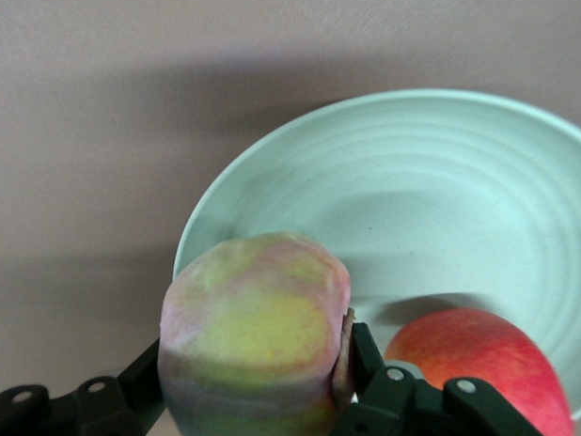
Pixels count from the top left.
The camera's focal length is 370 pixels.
The point at x=549, y=109 appears at a camera distance of 15.2 cm.
Out of the peach at pixel x=254, y=345 and the green plate at pixel x=440, y=237, the one further from the camera is the green plate.
Depth comparison of the point at x=205, y=368 and the apple at pixel x=478, y=368: the farther is the apple at pixel x=478, y=368.
